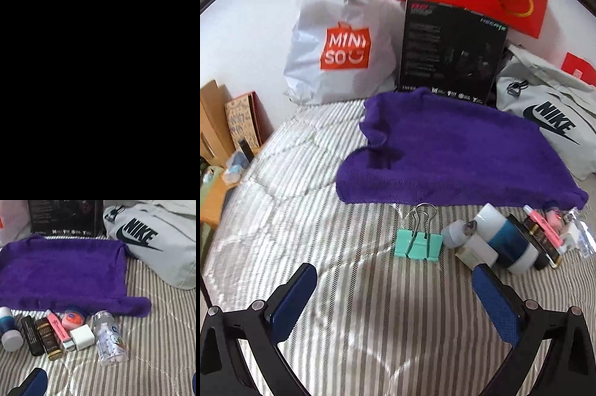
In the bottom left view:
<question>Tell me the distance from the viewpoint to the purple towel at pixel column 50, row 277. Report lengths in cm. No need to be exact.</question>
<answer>36 cm</answer>
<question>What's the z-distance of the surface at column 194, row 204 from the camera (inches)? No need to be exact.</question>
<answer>10 in</answer>
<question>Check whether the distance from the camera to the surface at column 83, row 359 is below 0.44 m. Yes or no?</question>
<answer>yes</answer>
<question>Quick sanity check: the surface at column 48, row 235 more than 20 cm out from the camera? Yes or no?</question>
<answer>yes</answer>
